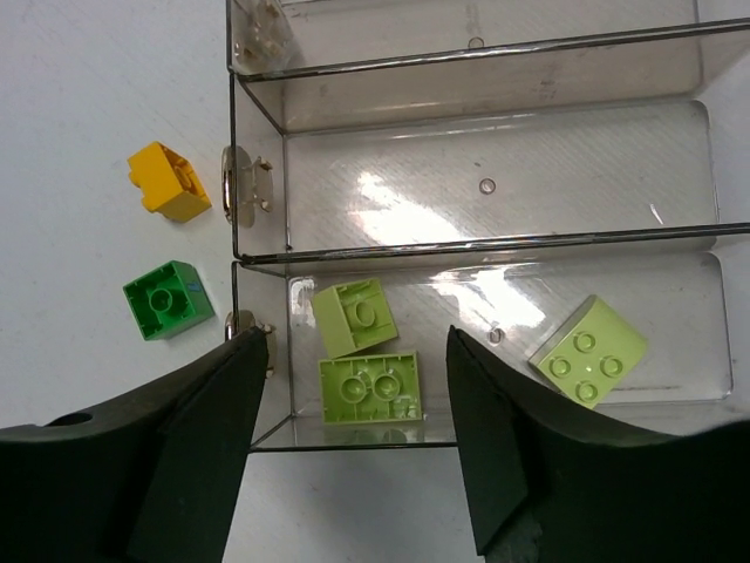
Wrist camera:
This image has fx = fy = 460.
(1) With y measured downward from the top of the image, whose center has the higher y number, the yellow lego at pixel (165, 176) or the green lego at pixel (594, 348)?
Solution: the green lego
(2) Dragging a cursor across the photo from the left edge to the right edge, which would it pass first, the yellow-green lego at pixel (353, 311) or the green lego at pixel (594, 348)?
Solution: the yellow-green lego
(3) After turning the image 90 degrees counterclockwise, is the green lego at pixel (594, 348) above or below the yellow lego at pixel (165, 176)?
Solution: above
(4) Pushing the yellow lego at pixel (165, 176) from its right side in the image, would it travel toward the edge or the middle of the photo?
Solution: the edge
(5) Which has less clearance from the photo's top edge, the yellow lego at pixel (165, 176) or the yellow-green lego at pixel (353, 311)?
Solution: the yellow lego
